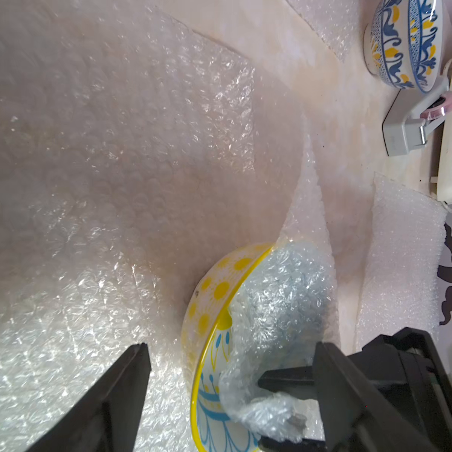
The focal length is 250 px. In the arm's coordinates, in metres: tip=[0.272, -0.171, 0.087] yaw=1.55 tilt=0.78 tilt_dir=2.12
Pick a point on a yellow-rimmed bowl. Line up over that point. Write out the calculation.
Yellow-rimmed bowl: at (216, 289)
Where the gripper would land: (151, 302)
Offset right in the image ≈ 0.018 m
Offset up in the image ≈ 0.014 m
Image right, in the arm's axes = (cos(yaw), sin(yaw)) = (cos(1.55), sin(1.55)) = (0.021, 1.000)
Image up, in the arm's axes = (-sin(yaw), cos(yaw)) = (-1.000, 0.021)
Move = offset right · image right + offset up · image up = 0.018 · (0.021, 1.000) + 0.014 · (-1.000, 0.021) = (-0.014, 0.018) m
Target = tip + move = (0.272, -0.171) + (-0.014, 0.018) = (0.258, -0.153) m
Distance to move = √((-0.014)² + 0.018²) = 0.023 m
Lined up before moving (within 0.02 m)? 0.023 ≥ 0.02, so no
